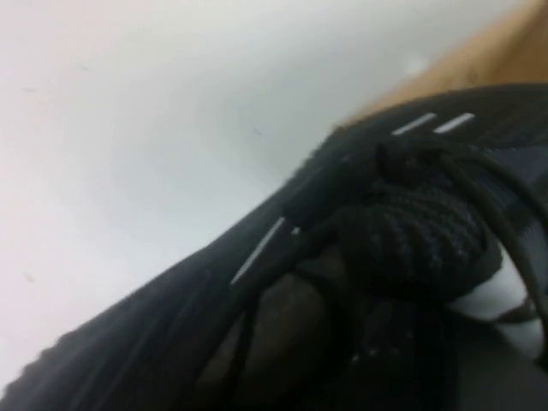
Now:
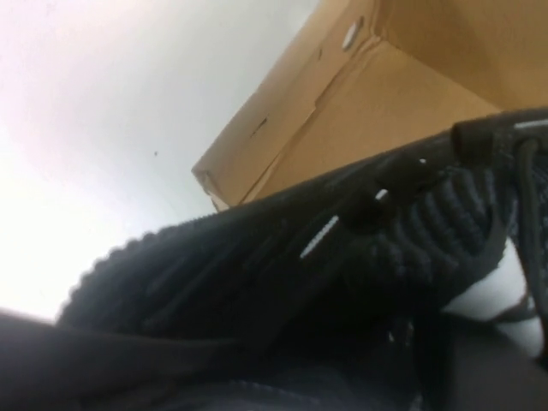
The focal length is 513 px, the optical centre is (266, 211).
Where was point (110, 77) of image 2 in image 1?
[228, 64]
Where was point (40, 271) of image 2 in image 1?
[126, 211]
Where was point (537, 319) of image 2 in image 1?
on the gripper
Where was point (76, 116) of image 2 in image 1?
[190, 88]
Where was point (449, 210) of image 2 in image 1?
moved
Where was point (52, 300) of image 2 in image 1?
[131, 241]
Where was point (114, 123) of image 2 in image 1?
[222, 103]
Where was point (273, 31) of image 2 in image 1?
[379, 63]
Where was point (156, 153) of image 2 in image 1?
[254, 137]
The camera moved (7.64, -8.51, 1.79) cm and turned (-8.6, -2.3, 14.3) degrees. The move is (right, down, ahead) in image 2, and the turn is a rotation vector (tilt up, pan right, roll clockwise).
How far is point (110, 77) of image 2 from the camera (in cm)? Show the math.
In image 1: (228, 64)
Lens distortion: small
Corrected for the turn = (228, 64) rotated by (8.6, 2.3, -14.3) degrees = (200, -10)
Parallax in x = 200 − 110 = 90 px
Pixels from centre = 200 − 266 = -66 px
Depth = (focal length × move right − pixels from centre × move ahead) / parallax = (513 × 7.64 − (-66) × 1.79) / 90 = (3919.32 − (-118.14)) / 90 = 4037.46 / 90 = 44.9 cm
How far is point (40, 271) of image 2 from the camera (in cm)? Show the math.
In image 1: (126, 211)
Lens distortion: small
Corrected for the turn = (126, 211) rotated by (8.6, 2.3, -14.3) degrees = (142, 167)
Parallax in y = 167 − 271 = -104 px
Pixels from centre = 167 − 211 = -44 px
Depth = (focal length × move down − pixels from centre × move ahead) / parallax = (513 × (-8.51) − (-44) × 1.79) / (-104) = (-4365.63 − (-78.76)) / (-104) = -4286.87 / (-104) = 41.2 cm
